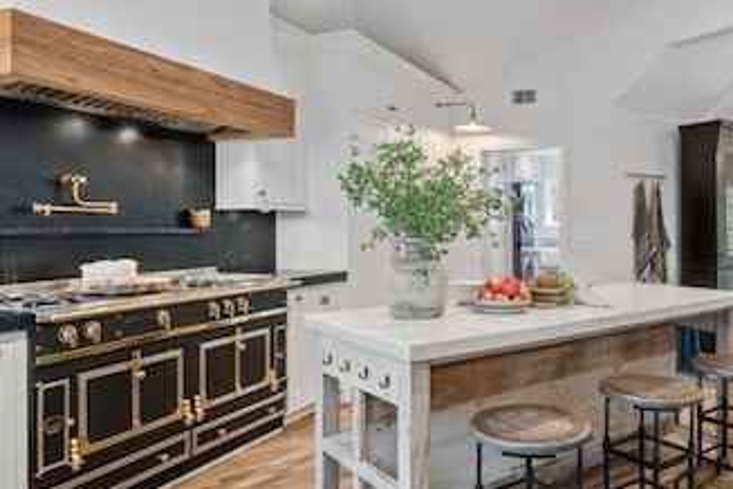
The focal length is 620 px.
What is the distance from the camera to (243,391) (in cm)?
356

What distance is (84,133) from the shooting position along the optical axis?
350 cm

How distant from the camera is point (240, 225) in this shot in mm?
4378

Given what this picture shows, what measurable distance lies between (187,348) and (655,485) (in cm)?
222

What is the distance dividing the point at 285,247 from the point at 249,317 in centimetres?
115

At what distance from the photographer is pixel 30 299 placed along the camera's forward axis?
294cm

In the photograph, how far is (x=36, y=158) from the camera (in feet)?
10.8

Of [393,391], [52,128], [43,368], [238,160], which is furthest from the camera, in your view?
[238,160]

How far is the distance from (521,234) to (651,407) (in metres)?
3.88

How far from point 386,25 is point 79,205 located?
7.86 ft

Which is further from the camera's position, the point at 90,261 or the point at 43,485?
the point at 90,261

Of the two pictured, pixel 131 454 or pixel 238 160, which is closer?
pixel 131 454

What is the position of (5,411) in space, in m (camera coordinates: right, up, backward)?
(-1.28, -0.60, -2.52)

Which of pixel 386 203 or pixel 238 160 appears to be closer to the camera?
pixel 386 203

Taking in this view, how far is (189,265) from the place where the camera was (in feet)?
13.4

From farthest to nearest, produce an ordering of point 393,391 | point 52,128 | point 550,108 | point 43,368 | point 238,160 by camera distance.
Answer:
point 550,108, point 238,160, point 52,128, point 43,368, point 393,391

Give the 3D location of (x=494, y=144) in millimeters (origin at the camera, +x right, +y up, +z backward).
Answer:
(1213, 932, -5578)

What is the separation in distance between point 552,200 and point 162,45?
397cm

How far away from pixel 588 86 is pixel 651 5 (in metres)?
0.84

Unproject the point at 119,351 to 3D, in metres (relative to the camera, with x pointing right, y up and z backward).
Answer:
(-1.04, -0.46, -2.91)

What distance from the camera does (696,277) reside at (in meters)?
5.77

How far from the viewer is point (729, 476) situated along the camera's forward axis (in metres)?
2.88

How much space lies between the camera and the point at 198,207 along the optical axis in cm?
412
